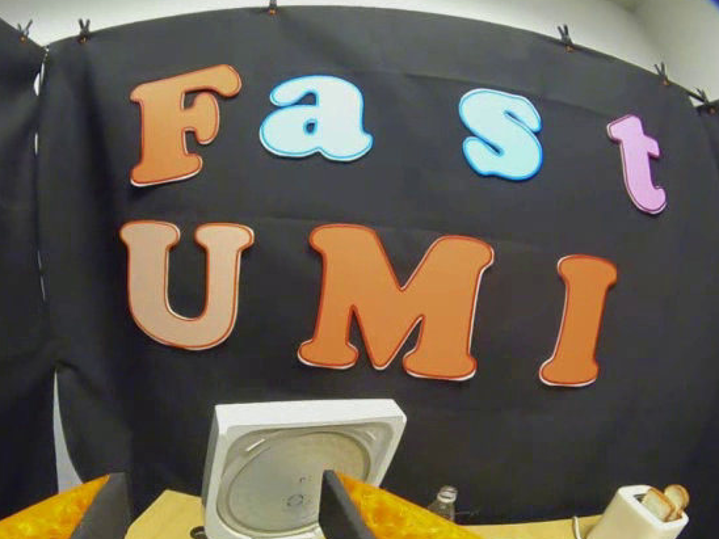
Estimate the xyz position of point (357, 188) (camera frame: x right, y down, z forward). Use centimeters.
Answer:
(0.3, -18.3, 83.0)

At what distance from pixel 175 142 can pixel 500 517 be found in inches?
48.69

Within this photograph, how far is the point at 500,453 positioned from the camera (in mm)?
802

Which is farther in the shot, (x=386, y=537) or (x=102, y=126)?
(x=102, y=126)

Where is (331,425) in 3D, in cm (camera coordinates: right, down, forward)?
(-2.3, 19.5, 43.9)

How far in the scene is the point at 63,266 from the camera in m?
0.843

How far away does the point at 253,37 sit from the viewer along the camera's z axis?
856 millimetres

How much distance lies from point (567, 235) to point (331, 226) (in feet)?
1.671

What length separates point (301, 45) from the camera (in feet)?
2.792

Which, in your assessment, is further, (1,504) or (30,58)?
(30,58)

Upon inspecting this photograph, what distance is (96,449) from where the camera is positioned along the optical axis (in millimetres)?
861

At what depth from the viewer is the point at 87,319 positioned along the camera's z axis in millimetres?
865

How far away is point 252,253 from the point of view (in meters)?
0.831

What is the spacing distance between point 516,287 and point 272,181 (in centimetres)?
55.1

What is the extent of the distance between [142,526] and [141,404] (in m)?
0.387

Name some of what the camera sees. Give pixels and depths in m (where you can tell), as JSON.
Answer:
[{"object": "toaster", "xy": [634, 529]}, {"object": "bottle", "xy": [445, 502], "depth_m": 0.574}]

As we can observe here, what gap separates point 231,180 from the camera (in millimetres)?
841

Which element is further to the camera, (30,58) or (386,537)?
(30,58)
